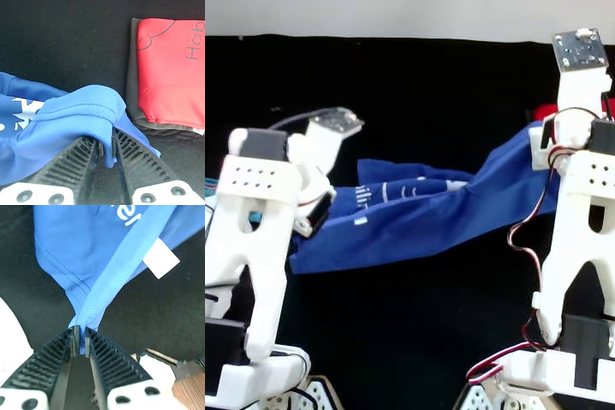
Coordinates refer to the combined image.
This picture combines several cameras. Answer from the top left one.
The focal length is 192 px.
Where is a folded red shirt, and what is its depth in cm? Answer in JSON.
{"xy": [194, 73], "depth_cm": 23.5}
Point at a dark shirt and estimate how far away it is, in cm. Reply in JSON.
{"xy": [132, 98], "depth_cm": 24.8}
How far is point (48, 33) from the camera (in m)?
0.262
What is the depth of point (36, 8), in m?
0.262
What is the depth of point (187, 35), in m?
0.245
